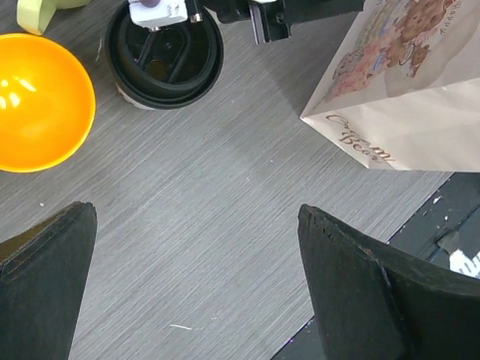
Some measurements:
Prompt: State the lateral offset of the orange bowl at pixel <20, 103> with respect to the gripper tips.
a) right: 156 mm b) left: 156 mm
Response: b

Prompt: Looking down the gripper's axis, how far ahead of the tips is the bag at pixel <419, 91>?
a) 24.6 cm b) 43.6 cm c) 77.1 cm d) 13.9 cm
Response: d

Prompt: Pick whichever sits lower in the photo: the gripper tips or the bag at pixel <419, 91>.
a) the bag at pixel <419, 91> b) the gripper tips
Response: b

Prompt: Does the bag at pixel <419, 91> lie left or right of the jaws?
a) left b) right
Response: b

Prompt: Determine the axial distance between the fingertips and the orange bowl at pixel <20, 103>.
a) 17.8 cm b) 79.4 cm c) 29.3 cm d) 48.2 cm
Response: a

